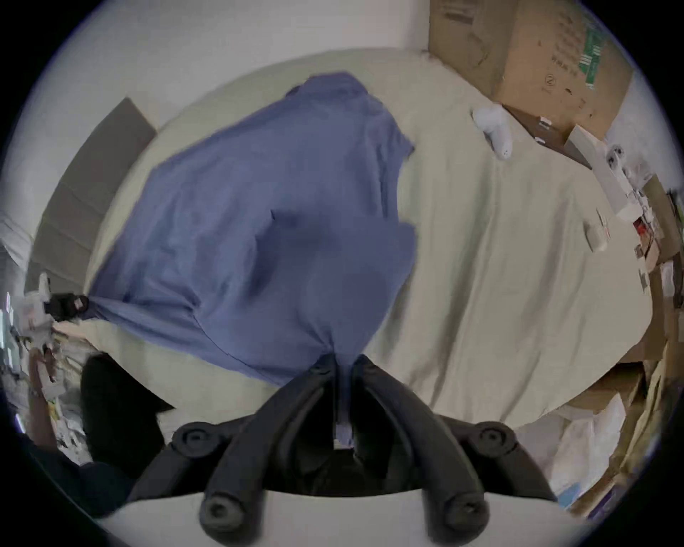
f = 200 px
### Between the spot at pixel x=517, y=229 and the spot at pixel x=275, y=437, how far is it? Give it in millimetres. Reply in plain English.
That's roughly 285 millimetres.

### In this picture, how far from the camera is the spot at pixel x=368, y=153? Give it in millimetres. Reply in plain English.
Roughly 221 millimetres.

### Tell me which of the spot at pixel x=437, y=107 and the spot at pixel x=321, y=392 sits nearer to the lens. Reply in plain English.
The spot at pixel x=321, y=392 is closest.

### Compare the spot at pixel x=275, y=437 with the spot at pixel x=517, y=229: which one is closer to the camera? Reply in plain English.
The spot at pixel x=275, y=437 is closer.

